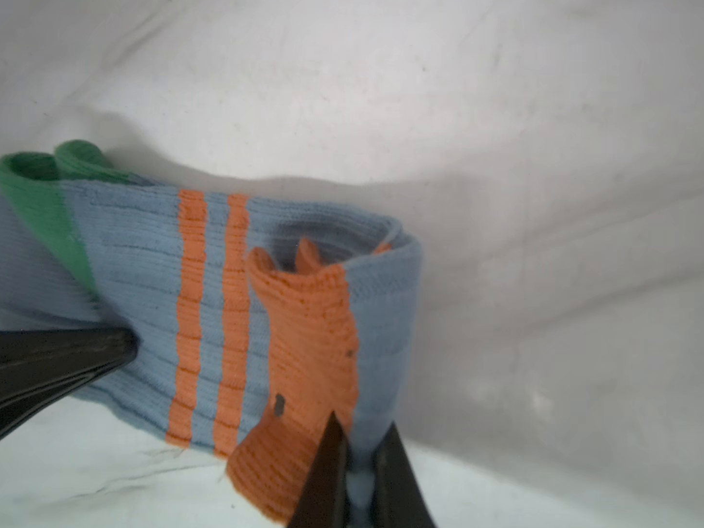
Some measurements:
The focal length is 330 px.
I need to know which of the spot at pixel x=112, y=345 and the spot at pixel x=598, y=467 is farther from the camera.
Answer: The spot at pixel x=112, y=345.
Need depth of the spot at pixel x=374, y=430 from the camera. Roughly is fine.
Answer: 8 centimetres.
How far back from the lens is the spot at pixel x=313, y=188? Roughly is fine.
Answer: 10 centimetres.
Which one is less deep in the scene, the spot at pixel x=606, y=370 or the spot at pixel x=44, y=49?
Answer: The spot at pixel x=606, y=370.
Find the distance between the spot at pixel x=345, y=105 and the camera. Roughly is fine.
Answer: 9 centimetres.
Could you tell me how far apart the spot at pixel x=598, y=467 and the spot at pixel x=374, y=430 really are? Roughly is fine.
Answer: 7 centimetres.
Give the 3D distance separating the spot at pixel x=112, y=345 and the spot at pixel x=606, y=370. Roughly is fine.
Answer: 16 centimetres.
